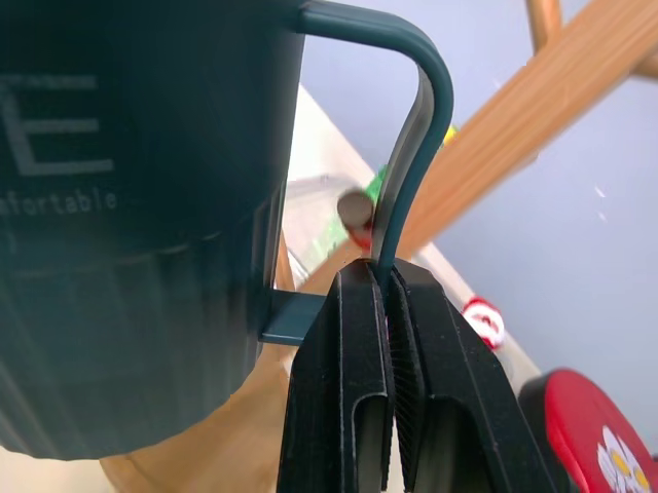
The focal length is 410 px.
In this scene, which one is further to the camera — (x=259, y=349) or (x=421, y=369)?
(x=259, y=349)

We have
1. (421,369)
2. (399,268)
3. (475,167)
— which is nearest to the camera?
(421,369)

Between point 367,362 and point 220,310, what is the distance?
0.035 m

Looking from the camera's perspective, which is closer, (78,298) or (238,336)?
(78,298)

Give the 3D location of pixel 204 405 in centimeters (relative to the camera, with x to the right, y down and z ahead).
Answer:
(-2.9, 3.9, 9.8)

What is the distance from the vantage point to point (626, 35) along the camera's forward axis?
0.366ft

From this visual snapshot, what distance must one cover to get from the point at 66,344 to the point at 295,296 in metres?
0.054

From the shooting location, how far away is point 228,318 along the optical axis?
0.282 ft

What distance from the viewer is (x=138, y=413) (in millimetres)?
86

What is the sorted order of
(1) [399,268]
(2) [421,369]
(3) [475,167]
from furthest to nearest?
(3) [475,167], (1) [399,268], (2) [421,369]

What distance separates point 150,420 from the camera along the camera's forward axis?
0.089 metres

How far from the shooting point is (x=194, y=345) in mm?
83

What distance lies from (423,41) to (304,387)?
5.7 cm

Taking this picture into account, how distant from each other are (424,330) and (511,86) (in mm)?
102

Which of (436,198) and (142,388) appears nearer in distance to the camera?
(142,388)

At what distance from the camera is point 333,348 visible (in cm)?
6.5

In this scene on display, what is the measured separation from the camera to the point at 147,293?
68 mm

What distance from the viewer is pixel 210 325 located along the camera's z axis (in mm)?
82

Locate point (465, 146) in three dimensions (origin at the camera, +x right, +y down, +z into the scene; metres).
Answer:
(0.048, -0.034, 0.139)

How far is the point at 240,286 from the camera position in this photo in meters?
0.083

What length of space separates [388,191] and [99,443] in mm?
82

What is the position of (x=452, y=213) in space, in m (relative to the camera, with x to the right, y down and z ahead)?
(0.045, -0.012, 0.143)

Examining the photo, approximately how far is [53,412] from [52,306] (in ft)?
0.096
